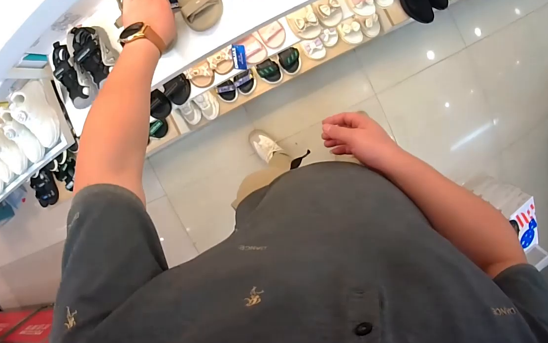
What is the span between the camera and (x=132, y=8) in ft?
1.371

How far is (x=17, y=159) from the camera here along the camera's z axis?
0.614m

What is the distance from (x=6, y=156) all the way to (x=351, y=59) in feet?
4.755

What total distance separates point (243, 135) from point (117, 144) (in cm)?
117.7

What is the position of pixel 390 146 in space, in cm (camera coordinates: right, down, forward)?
(17.1, -3.3, 42.1)

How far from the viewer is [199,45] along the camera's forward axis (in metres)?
0.544

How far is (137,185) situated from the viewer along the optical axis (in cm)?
33.1

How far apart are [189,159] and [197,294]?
1381 mm

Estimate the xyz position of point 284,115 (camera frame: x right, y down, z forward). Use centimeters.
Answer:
(5.3, -27.0, 146.6)

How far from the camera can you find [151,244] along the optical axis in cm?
28.5

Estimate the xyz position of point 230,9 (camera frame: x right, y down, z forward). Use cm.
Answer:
(-7.9, -31.1, 51.9)

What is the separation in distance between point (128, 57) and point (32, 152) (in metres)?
0.508

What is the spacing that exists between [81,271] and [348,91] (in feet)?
4.621

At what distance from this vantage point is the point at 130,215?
0.883 ft

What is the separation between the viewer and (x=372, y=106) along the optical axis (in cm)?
147.3

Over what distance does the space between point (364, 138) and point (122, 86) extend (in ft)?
1.154

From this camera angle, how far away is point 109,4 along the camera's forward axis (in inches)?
22.67

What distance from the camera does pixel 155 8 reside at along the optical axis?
16.71 inches
